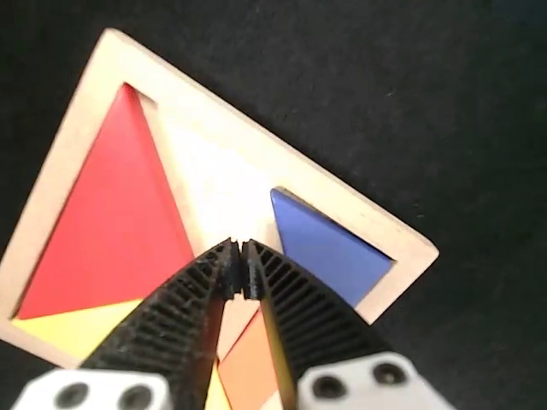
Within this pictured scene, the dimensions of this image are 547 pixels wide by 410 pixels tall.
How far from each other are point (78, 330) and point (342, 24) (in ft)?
0.461

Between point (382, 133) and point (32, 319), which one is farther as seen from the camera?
point (32, 319)

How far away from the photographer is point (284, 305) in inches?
3.87

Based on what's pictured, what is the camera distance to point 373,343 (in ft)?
0.285

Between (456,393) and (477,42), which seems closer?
(477,42)

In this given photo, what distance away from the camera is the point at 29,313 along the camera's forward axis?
0.472 ft

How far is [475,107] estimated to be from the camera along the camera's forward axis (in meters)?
0.121

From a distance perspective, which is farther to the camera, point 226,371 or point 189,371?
point 226,371

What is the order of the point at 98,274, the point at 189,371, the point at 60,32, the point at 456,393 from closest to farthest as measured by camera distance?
1. the point at 189,371
2. the point at 60,32
3. the point at 98,274
4. the point at 456,393

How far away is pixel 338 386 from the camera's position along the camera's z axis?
76 millimetres

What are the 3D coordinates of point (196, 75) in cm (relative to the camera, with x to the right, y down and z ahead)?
(-2.2, -3.7, 11.8)

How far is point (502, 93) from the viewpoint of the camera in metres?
0.119

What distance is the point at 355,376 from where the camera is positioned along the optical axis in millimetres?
76

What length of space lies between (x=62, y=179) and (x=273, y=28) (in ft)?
0.264

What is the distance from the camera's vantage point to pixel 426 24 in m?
0.112

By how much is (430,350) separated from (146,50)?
0.150 metres

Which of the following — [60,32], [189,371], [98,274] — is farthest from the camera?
[98,274]

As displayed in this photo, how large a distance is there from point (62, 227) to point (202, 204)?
1.85 inches

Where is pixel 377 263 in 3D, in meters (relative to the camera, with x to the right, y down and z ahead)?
(0.037, 0.022, 0.132)

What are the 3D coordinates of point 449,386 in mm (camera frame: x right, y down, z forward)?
(76, 79, 163)

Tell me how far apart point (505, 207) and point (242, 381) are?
0.116 metres

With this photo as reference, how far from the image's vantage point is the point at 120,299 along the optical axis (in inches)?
5.52

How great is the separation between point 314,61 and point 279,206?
0.150ft
